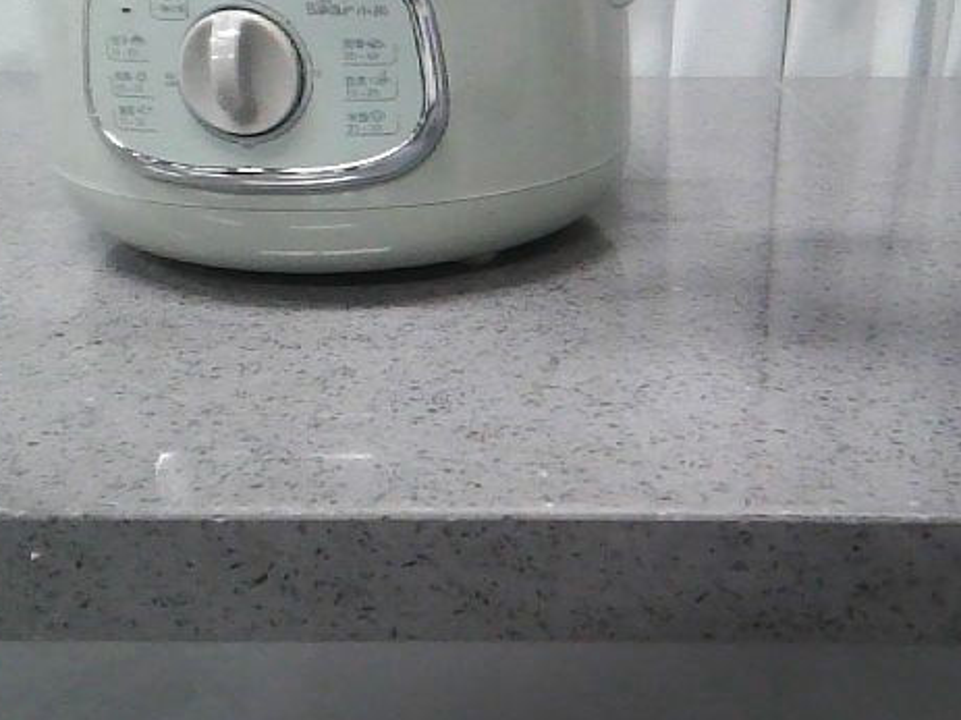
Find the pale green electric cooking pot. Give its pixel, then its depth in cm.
(291, 84), 32.5 cm
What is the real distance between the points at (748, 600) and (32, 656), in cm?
20.2
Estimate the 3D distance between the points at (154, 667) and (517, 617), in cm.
11.2
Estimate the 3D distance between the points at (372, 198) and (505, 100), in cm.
5.8
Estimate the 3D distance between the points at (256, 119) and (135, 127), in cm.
4.7
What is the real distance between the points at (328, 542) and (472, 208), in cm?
15.3
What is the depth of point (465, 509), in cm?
25.2
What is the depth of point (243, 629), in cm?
26.3
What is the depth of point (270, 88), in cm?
32.5
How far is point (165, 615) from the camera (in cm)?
26.2
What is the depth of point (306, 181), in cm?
34.8
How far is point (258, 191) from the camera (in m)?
0.349
